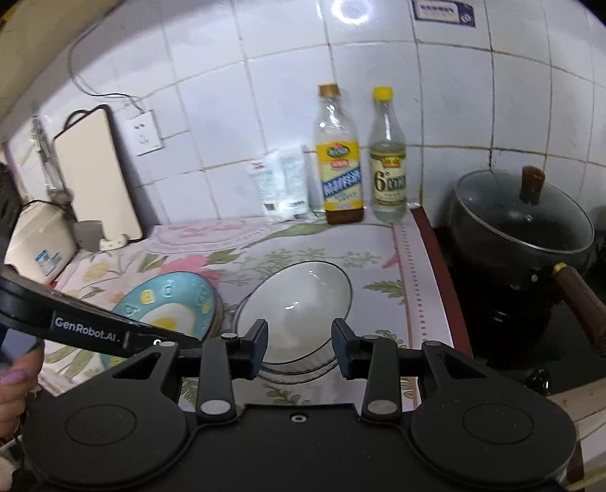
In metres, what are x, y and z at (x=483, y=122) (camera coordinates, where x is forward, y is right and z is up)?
(0.405, 0.358, 0.267)

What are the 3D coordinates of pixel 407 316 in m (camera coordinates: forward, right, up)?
(0.348, 0.145, -0.074)

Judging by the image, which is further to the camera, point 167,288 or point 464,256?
point 167,288

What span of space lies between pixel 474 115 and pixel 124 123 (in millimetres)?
750

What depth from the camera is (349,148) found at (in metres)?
0.447

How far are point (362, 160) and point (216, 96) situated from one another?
0.314m

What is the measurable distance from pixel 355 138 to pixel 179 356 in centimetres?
45.8

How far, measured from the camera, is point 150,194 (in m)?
0.638

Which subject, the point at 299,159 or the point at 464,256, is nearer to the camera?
the point at 464,256

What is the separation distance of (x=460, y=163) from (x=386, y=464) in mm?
583

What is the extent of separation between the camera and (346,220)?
53.3 centimetres

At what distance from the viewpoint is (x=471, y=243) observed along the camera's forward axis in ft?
1.123

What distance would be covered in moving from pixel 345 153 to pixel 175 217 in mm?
458

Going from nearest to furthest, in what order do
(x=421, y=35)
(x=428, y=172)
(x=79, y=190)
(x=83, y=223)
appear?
1. (x=421, y=35)
2. (x=428, y=172)
3. (x=79, y=190)
4. (x=83, y=223)

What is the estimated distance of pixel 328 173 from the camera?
0.480 m

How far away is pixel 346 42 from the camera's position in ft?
1.216

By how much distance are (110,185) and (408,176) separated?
70.2cm

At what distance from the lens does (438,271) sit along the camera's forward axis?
396 millimetres

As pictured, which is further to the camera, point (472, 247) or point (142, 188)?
point (142, 188)

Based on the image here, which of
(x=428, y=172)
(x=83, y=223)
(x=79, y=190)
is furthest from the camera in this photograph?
(x=83, y=223)

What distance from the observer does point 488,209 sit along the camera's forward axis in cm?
39.6

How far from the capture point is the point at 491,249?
307 mm

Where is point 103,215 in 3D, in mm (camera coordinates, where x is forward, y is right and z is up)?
(632, -531, 124)
